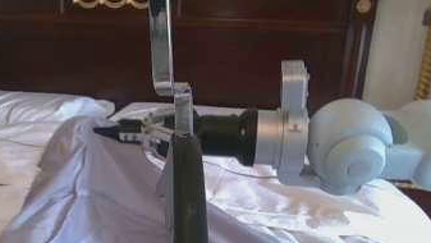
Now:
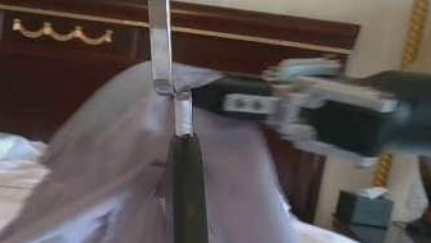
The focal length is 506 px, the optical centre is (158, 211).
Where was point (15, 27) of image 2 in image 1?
[75, 0]
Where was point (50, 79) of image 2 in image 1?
[108, 44]
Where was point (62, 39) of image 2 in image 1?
[115, 6]
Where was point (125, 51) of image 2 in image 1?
[172, 11]
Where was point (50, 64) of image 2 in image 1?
[107, 30]
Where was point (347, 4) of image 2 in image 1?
out of view
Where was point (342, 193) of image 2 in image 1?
hidden
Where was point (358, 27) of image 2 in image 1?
out of view
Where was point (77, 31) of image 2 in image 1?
out of view
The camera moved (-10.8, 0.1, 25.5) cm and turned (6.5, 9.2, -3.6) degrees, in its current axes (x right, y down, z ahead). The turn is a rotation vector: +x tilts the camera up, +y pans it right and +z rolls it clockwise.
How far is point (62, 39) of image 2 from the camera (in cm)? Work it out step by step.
Same point in image 1: (115, 6)
Lens distortion: small
Corrected for the turn = (115, 6) rotated by (-6.5, -9.2, 3.6) degrees = (46, 61)
Shift in y = 61 - 39 = 22 px
Pixels from centre = 61 - 211 = -150 px
Depth = (focal length * move down - pixels from centre * move ahead) / shift = (506 * 0.1 - (-150) * 25.5) / 22 = (50.6 - (-3825)) / 22 = 3875.6 / 22 = 176.2 cm
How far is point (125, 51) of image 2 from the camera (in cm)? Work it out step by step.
Same point in image 1: (172, 11)
Lens distortion: small
Corrected for the turn = (172, 11) rotated by (-6.5, -9.2, 3.6) degrees = (102, 73)
Shift in x = 102 - 125 = -23 px
Pixels from centre = 102 - 158 = -56 px
Depth = (focal length * move right - pixels from centre * move ahead) / shift = (506 * (-10.8) - (-56) * 25.5) / (-23) = (-5464.8 - (-1428)) / (-23) = -4036.8 / (-23) = 175.5 cm
